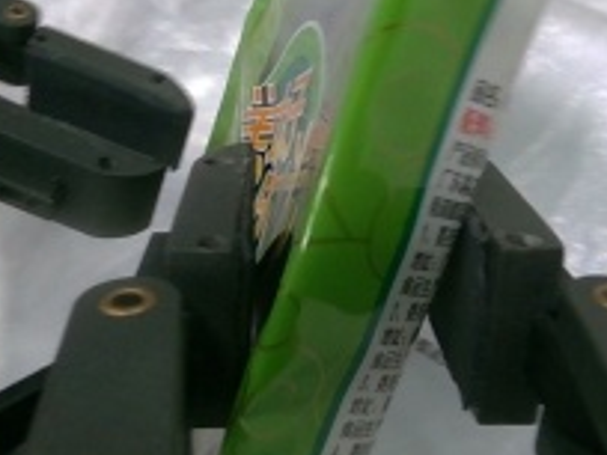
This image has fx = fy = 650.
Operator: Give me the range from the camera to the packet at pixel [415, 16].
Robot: Approximately 0.062 m.
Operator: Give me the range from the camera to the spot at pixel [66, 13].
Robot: Approximately 0.212 m.
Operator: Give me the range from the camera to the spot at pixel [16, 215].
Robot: Approximately 0.226 m.
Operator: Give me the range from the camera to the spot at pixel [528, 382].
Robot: Approximately 0.075 m.
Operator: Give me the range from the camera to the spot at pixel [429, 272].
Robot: Approximately 0.075 m.
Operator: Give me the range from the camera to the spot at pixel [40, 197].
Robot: Approximately 0.134 m.
